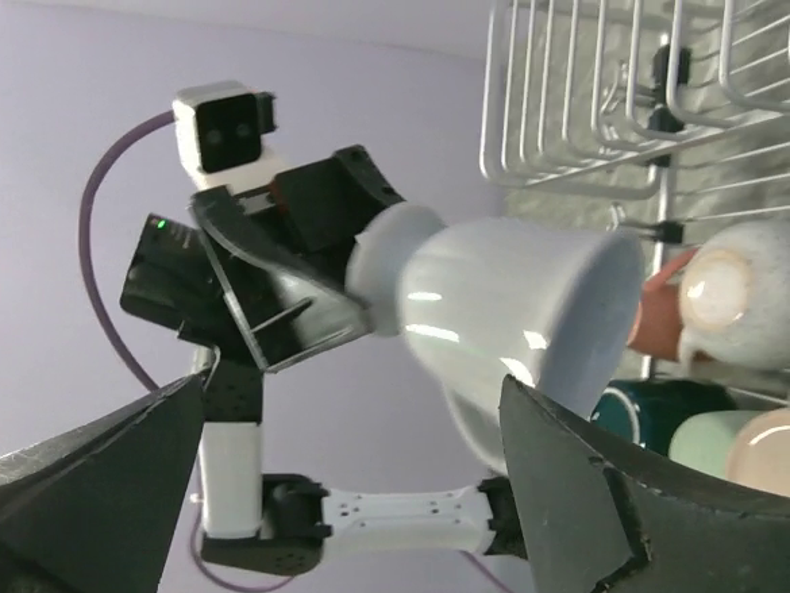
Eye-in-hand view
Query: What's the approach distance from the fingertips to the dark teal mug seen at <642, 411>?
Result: 12.5 cm
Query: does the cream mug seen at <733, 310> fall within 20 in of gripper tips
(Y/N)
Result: Y
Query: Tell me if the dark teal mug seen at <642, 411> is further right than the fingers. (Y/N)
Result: Y
